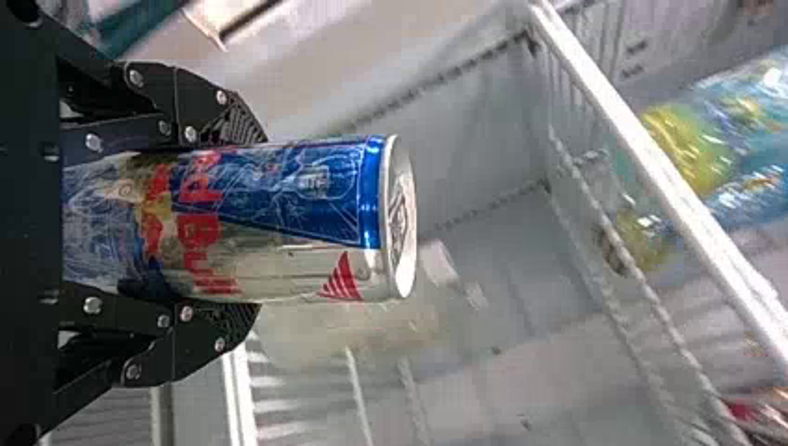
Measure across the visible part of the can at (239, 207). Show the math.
Actual size ≈ 4.8 cm
Edges: (238, 147), (241, 300)
Size in the image = √((241 - 238)² + (300 - 147)²) = 153 px
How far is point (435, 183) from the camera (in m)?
0.477
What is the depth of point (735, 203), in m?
0.351
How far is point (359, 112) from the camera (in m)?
0.339
